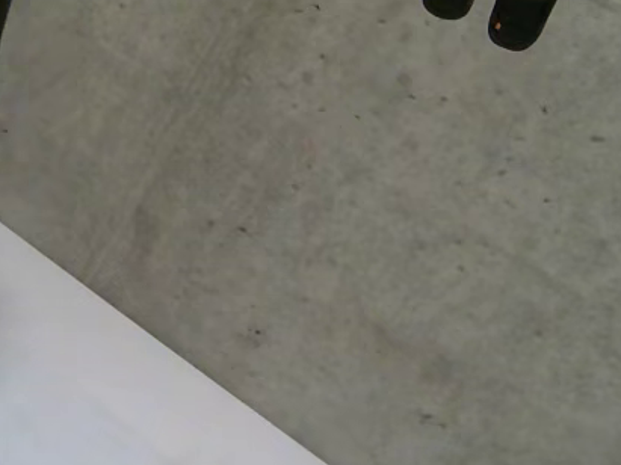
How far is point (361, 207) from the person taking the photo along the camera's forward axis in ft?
2.154

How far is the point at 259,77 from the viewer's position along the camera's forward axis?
0.666m

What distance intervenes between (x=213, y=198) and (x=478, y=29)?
0.342 meters

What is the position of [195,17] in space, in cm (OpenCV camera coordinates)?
(-13.5, -25.3, 67.4)

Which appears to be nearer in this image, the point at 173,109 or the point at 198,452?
the point at 198,452

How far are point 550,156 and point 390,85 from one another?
178 millimetres

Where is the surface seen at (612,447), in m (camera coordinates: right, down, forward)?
(0.298, 0.212, 0.630)

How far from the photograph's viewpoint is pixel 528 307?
63.4 cm

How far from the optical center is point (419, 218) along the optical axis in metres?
0.646

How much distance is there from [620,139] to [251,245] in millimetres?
396

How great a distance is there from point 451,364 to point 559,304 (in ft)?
0.414

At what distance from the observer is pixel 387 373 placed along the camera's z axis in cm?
66.6

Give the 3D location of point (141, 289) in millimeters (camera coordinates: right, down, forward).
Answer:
(-204, 68, 712)

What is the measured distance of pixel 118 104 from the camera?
70.0cm

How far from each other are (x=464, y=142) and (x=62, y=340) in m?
0.457

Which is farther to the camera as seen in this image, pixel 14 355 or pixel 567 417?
pixel 567 417

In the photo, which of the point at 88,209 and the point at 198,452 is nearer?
the point at 198,452

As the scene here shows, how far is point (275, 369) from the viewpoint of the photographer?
68.9 centimetres

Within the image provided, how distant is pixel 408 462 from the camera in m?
0.670

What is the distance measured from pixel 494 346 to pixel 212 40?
0.458 m

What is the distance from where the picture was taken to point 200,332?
70.2 cm
